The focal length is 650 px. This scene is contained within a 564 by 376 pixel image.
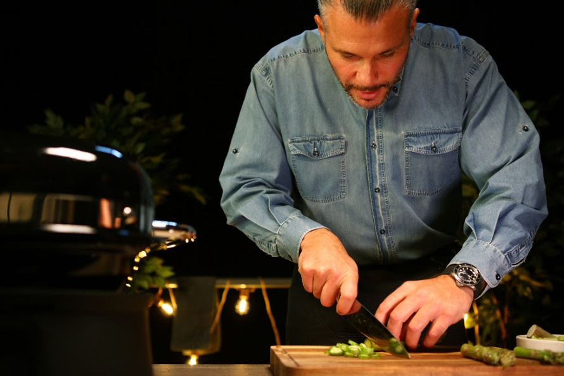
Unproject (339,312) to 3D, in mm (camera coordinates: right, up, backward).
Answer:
(131, -284, -1477)

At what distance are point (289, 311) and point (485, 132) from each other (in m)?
0.75

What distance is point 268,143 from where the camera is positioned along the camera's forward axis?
1.83 meters

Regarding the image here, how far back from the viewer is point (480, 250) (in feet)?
5.02

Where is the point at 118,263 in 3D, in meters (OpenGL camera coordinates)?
(-0.16, -0.07, -0.62)

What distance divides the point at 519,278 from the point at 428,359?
2.00 meters

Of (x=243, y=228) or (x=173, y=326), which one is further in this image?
(x=173, y=326)

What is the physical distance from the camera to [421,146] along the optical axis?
5.81ft

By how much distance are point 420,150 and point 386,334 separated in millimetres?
575

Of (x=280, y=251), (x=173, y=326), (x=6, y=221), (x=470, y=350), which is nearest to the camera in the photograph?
(x=6, y=221)

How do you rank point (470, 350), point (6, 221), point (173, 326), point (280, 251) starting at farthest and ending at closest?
1. point (173, 326)
2. point (280, 251)
3. point (470, 350)
4. point (6, 221)

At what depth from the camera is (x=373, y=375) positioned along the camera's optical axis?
1214 mm

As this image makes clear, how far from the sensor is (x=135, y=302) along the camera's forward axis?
62 centimetres

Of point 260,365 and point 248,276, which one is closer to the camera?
point 260,365

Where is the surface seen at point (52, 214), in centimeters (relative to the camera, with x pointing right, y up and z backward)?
(-20, -2, -56)

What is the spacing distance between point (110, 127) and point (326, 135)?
6.00ft

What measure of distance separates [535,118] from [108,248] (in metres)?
3.04

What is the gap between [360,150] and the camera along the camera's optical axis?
1794 millimetres

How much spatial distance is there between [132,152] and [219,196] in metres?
0.79

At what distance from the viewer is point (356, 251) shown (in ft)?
5.94

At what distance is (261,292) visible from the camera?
3859mm

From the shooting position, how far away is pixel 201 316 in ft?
11.1

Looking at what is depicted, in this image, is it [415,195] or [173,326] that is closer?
[415,195]
